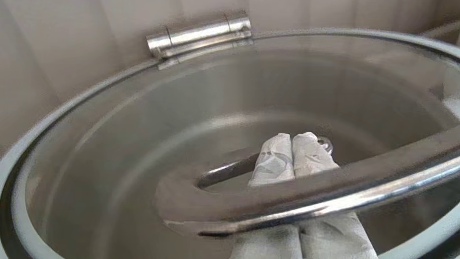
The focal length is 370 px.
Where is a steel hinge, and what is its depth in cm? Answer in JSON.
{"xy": [187, 41], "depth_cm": 40.8}
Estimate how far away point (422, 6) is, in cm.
58.6
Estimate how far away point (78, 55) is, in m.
0.391
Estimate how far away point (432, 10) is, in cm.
60.6
